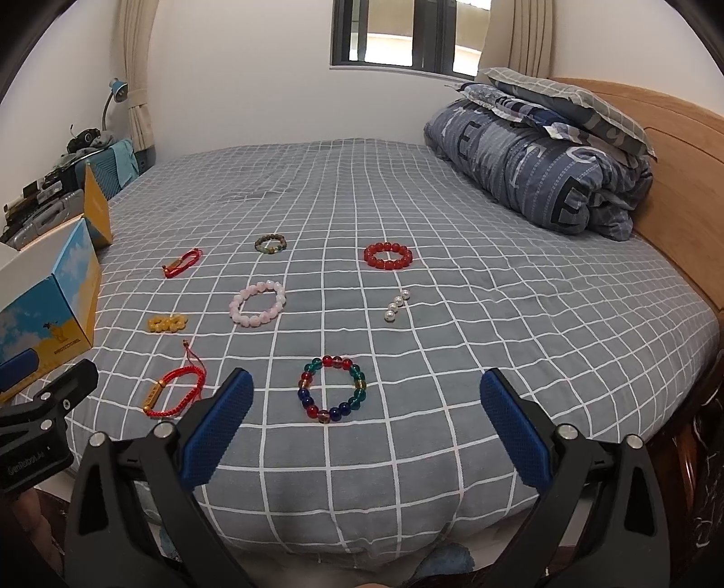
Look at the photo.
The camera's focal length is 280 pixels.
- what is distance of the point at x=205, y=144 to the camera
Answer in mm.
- 1054 mm.
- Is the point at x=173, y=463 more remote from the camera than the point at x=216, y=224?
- Nope.
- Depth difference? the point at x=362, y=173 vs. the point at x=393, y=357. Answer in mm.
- 641 mm.
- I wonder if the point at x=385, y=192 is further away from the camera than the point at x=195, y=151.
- Nope.
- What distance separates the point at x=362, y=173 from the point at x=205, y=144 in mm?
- 866 mm.
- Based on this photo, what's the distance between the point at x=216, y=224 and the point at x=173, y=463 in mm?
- 583 mm.
